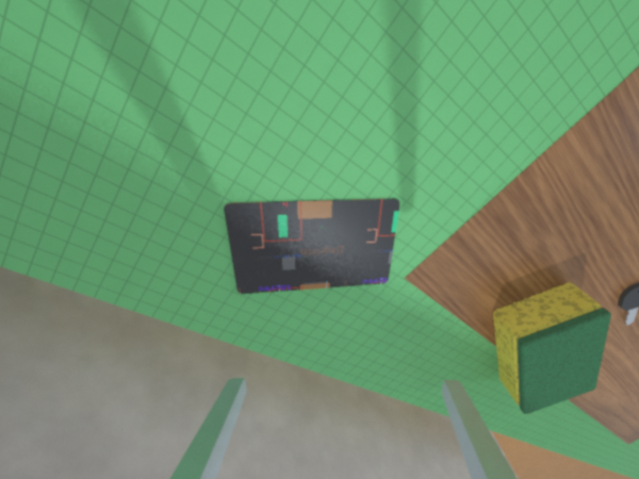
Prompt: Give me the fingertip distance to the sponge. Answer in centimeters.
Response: 14.2 centimetres.

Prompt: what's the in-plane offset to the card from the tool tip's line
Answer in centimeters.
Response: Left: 1.7 centimetres, up: 4.4 centimetres.

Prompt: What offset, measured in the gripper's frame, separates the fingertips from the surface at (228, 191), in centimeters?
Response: Left: 5.3 centimetres, up: 7.3 centimetres, forward: 3.9 centimetres.

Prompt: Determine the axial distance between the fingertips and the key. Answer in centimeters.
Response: 10.1 centimetres.

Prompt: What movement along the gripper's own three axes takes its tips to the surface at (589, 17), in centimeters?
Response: Right: 10.1 centimetres, up: 14.3 centimetres, forward: 5.4 centimetres.

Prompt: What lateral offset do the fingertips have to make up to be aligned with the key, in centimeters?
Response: Right: 21.4 centimetres.

